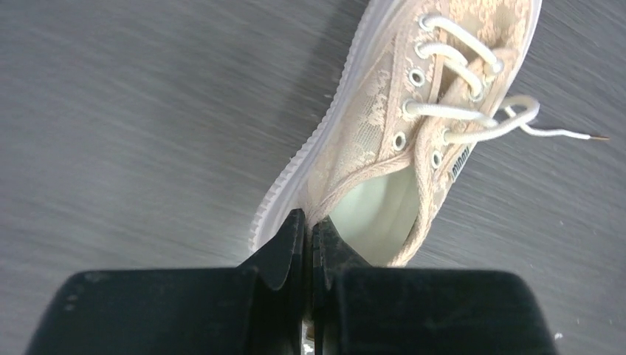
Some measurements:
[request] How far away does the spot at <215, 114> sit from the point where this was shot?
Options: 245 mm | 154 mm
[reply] 245 mm
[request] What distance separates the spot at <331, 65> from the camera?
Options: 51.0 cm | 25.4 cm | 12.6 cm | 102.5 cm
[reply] 25.4 cm
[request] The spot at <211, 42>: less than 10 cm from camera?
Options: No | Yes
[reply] No
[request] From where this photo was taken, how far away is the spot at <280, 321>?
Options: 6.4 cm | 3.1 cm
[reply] 6.4 cm
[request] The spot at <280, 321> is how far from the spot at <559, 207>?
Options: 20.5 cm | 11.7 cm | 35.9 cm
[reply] 35.9 cm
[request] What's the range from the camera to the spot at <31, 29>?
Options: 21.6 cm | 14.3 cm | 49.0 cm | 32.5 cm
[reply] 21.6 cm
